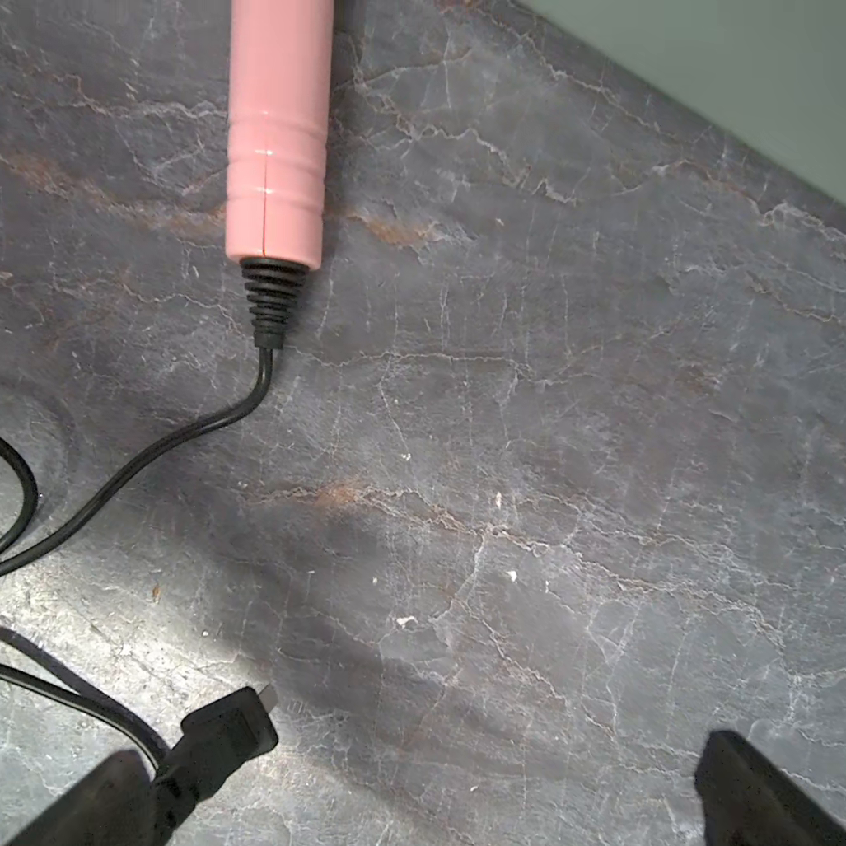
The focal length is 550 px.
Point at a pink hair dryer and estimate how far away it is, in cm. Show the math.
Position in the image: (281, 32)
Edge pixels: (227, 172), (324, 175)
Apparent size = √((324 - 227)² + (175 - 172)²) = 97 px
True size ≈ 3.2 cm
Distance = focal length × true size / apparent size = 550 × 3.2 / 97 = 18.1 cm
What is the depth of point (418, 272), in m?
0.219
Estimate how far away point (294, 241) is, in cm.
18.9
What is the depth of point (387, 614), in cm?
22.7
